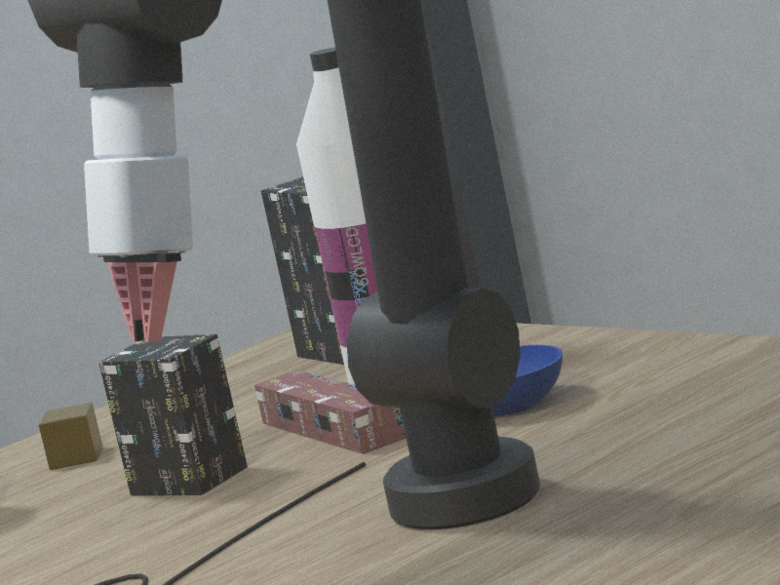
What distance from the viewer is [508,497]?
6.392 feet

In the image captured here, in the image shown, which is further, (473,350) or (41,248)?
(41,248)

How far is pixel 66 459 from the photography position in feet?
7.694

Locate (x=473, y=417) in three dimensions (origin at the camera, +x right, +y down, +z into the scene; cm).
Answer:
(6.3, 9.5, 195.6)

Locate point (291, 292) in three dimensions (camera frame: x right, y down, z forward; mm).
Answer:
(-97, 0, 2545)

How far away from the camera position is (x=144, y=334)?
67.96 inches

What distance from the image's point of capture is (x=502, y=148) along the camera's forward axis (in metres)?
5.322

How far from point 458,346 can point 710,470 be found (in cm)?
21.6

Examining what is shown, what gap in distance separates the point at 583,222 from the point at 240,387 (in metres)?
2.853

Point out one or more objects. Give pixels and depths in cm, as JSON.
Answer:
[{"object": "box", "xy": [328, 411], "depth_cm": 222.5}]

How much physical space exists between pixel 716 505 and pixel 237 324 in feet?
12.769

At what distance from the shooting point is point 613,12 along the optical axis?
513.2cm

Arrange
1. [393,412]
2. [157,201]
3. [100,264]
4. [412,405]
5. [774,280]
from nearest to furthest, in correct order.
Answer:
1. [157,201]
2. [412,405]
3. [393,412]
4. [774,280]
5. [100,264]

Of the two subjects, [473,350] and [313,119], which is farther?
[313,119]

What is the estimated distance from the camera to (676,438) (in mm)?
2052

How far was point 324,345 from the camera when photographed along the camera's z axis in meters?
2.522

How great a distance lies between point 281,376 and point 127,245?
0.666m

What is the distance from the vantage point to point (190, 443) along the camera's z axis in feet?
7.085
